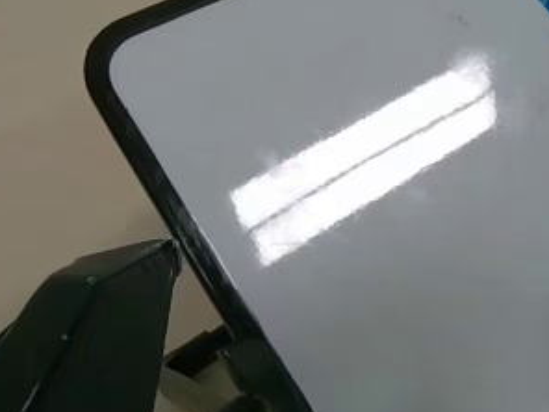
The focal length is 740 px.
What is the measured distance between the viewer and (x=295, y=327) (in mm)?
152

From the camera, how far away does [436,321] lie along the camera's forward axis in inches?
6.22

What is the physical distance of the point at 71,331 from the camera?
74 mm

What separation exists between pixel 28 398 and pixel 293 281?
0.301ft

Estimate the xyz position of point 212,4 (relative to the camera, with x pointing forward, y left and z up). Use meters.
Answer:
(0.169, 0.014, 0.046)

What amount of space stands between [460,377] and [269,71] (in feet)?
0.262

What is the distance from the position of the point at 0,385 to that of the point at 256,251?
0.089 m

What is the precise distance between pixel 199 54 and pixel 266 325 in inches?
2.40

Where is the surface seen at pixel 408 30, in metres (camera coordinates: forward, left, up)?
(0.176, -0.033, 0.043)

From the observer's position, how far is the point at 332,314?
6.08 inches

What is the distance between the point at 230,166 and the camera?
0.522 ft

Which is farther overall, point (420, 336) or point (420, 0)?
point (420, 0)

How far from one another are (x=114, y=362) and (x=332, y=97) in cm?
9.9

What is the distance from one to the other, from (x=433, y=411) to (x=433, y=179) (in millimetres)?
52

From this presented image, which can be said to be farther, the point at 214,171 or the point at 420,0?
the point at 420,0

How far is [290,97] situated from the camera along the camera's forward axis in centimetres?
16.6

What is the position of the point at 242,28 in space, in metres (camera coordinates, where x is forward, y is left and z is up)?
(0.168, 0.007, 0.040)

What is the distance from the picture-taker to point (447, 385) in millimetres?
155

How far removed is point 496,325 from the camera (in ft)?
0.526

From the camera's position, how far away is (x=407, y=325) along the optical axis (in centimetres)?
15.7
